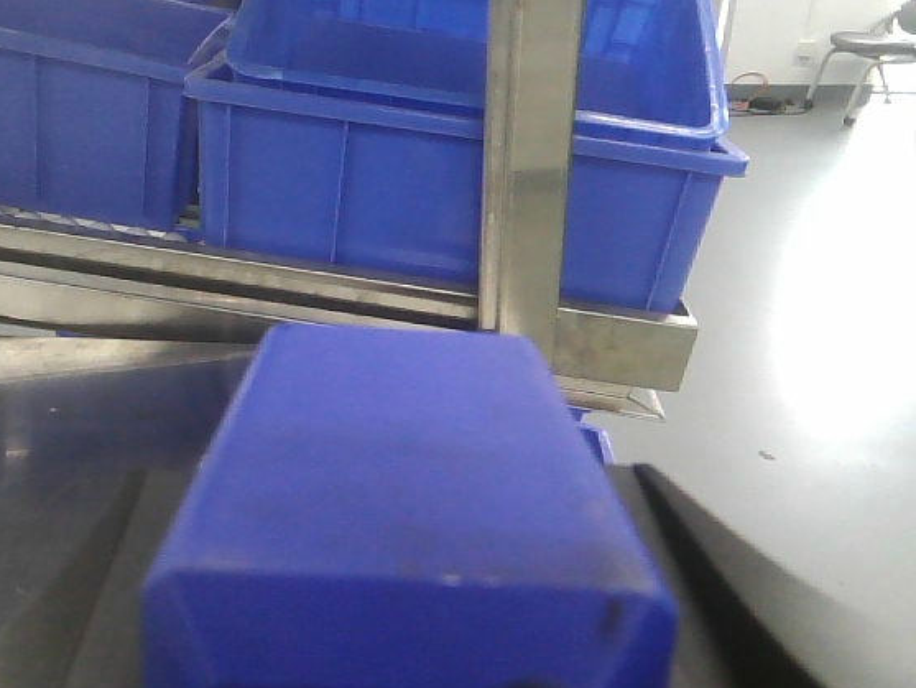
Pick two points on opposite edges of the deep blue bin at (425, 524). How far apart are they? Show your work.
Real size ≈ 4.2 cm
Endpoints: (173, 524), (630, 524)
Size in the image = 630 - 173 = 457 px
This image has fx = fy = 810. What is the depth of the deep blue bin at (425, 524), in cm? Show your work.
Distance from the camera = focal length × real size / size in the image = 810 × 4.2 / 457 = 7.4 cm
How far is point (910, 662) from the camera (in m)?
0.070
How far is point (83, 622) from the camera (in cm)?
8.2
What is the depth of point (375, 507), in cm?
7.8
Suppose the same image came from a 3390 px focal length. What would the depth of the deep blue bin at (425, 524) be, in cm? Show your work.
Distance from the camera = focal length × real size / size in the image = 3390 × 4.2 / 457 = 31.2 cm
